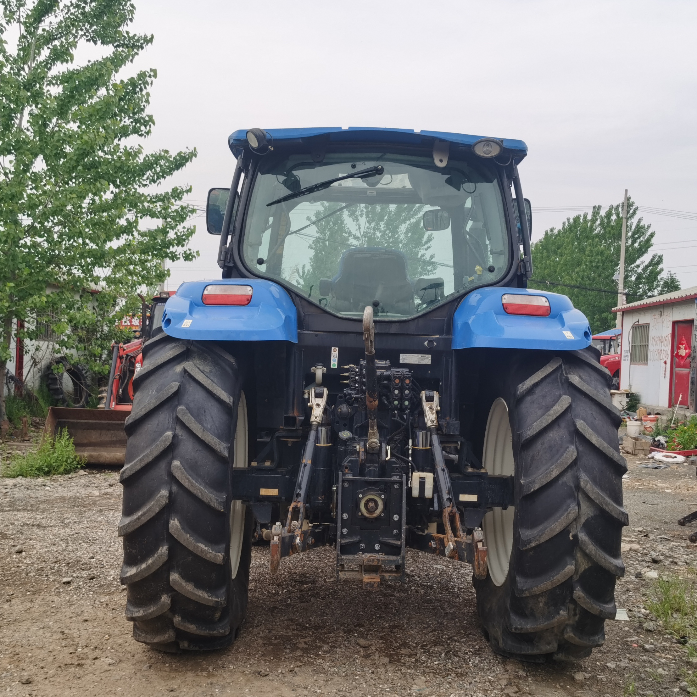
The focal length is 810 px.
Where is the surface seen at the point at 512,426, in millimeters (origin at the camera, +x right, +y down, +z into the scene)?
(693, 332, 3424)

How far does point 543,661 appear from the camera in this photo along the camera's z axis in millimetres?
3433

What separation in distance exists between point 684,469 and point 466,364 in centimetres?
805

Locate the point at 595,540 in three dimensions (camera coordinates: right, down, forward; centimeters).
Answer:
(96, 74, 314)

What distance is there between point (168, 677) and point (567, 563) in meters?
1.65

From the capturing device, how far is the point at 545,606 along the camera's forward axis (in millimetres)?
3168

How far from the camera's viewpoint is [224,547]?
321 centimetres

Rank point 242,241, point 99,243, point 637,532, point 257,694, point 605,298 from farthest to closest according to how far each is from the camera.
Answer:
point 605,298 > point 99,243 > point 637,532 > point 242,241 > point 257,694

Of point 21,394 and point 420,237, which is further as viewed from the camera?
point 21,394

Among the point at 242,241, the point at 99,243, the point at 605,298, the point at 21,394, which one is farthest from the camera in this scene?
the point at 605,298

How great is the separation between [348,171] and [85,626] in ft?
8.43

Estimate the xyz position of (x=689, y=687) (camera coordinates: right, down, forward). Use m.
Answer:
(1.39, 1.38, 3.29)

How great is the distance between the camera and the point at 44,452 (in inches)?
344

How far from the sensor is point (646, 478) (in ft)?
33.0

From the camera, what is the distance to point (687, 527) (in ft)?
23.0

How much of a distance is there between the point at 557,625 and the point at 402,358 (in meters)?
1.33

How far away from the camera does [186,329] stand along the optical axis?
329 centimetres

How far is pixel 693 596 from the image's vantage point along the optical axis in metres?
4.67

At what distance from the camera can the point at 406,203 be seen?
413 centimetres

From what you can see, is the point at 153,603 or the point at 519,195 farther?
the point at 519,195

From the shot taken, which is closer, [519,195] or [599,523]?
[599,523]

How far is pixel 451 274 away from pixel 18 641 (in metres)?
2.68

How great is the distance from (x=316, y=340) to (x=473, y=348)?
2.41ft
